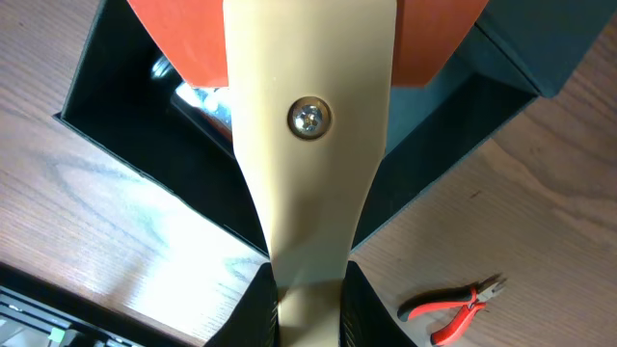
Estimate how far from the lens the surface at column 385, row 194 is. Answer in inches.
8.6 inches.
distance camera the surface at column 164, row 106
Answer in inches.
9.5 inches.
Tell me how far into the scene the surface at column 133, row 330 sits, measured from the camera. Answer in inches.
15.0 inches.
